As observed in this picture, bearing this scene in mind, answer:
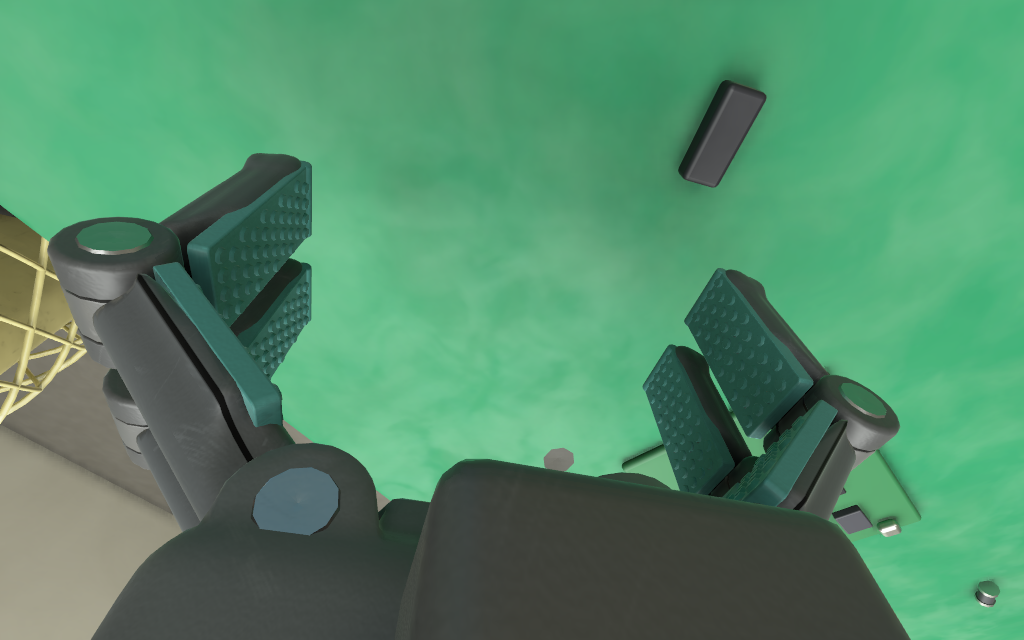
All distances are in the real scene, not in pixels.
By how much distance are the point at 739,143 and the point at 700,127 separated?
14mm

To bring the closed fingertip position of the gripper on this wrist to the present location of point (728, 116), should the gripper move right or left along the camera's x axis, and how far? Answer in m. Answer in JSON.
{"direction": "right", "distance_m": 0.072}

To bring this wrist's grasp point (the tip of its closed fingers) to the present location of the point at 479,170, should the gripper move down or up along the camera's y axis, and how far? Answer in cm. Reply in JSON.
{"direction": "up", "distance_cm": 4.7}

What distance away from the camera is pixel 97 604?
4.771ft

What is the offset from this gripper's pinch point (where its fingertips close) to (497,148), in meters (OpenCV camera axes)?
(-0.003, -0.053, 0.025)

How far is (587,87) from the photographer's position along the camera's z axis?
0.487 ft

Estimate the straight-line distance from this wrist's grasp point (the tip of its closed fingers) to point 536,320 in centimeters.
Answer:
7.3

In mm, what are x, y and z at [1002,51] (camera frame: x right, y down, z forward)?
(154, -84, 142)

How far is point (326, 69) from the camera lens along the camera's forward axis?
5.74 inches

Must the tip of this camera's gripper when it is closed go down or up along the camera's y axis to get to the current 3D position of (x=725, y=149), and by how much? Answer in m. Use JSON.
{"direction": "up", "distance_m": 0.049}

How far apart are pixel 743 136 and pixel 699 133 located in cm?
1.4

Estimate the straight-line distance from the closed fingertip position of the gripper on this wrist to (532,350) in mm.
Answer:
86

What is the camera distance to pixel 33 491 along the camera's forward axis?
1.428 m

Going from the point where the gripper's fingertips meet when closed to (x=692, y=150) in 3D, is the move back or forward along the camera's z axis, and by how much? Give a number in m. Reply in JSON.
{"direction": "forward", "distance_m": 0.019}

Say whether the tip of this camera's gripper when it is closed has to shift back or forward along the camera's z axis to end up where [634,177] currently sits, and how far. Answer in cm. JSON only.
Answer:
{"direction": "forward", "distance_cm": 3.1}

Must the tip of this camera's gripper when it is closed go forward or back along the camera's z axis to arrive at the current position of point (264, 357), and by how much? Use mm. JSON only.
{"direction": "back", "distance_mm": 26}

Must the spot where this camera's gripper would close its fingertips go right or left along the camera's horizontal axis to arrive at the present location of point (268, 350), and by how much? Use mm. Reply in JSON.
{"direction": "left", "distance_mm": 59}

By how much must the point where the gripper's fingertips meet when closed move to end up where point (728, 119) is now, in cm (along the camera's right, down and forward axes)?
(7.2, -5.7, 1.0)

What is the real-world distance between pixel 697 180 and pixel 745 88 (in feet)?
0.099

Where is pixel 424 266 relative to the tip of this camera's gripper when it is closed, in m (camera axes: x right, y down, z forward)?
(-0.035, -0.014, 0.054)
